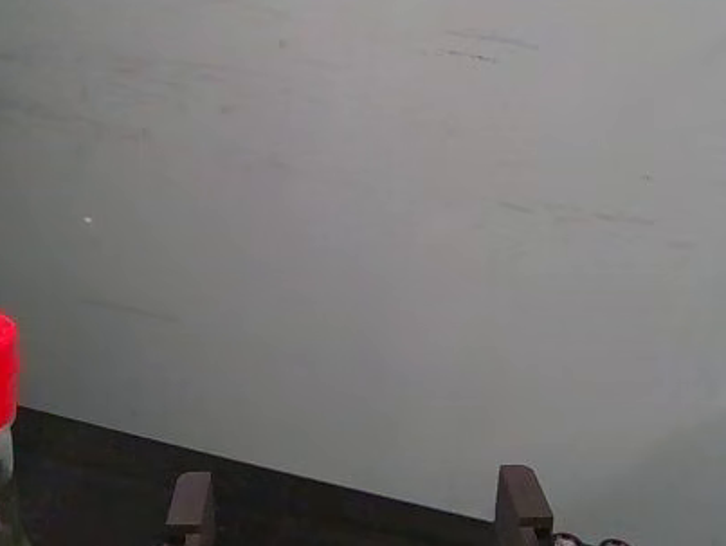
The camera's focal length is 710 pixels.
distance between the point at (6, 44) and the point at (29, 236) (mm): 200
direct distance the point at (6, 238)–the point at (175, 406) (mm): 258
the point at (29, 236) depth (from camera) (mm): 730
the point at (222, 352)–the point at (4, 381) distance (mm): 584
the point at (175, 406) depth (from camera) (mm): 771
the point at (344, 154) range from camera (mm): 675
